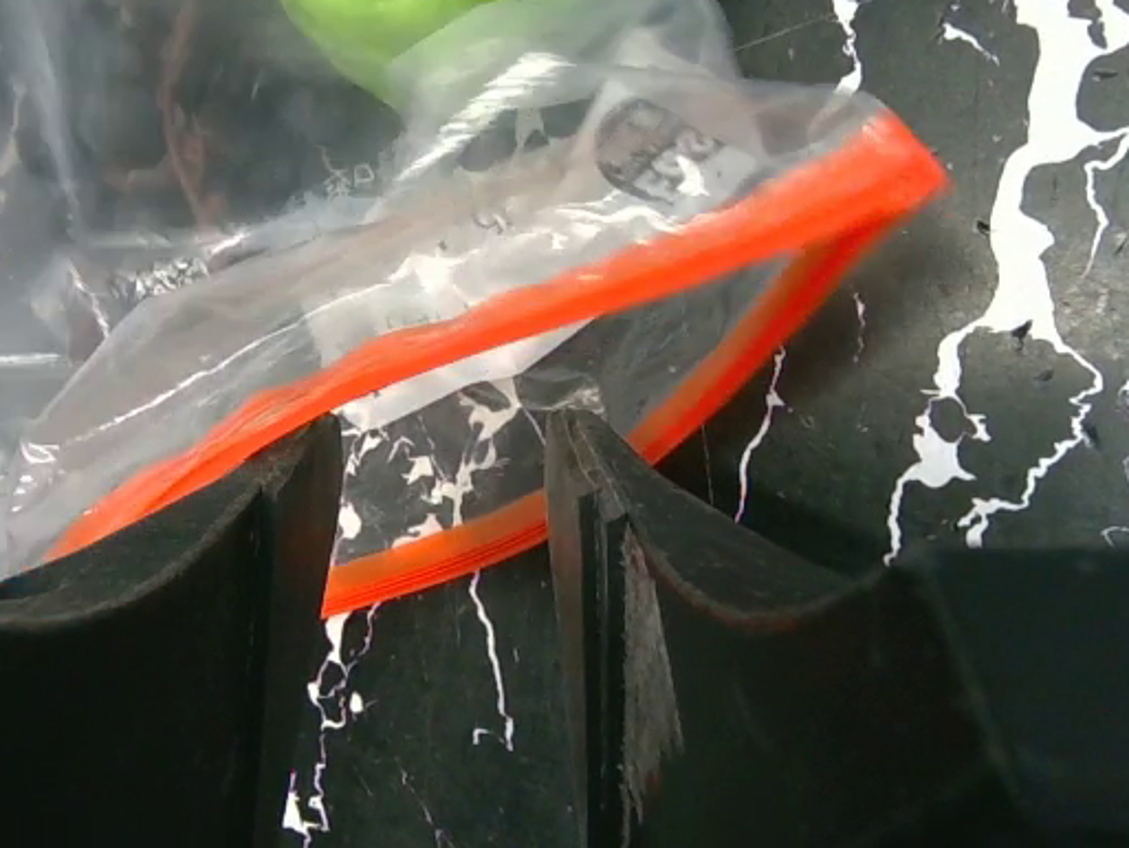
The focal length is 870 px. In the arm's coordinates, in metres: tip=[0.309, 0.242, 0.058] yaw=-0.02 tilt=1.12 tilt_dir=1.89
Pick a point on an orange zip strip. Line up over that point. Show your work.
Orange zip strip: pixel (843, 199)
Where the gripper would land: (560, 429)
Error right in the picture ≈ 0.067 m
Error up in the picture ≈ 0.028 m
Picture right, in the arm's axes = (cos(yaw), sin(yaw)) = (cos(-0.02), sin(-0.02)) = (1.000, -0.020)
Picture up, in the arm's axes = (-sin(yaw), cos(yaw)) = (0.020, 1.000)
Move = error right × picture right + error up × picture up = 0.067 × (1.000, -0.020) + 0.028 × (0.020, 1.000) = (0.068, 0.027) m
New position = tip + move = (0.309, 0.242) + (0.068, 0.027) = (0.377, 0.269) m
Distance to move = √(0.068² + 0.027²) = 0.073 m
Lined up already (within 0.02 m)? 0.073 ≥ 0.02, so no
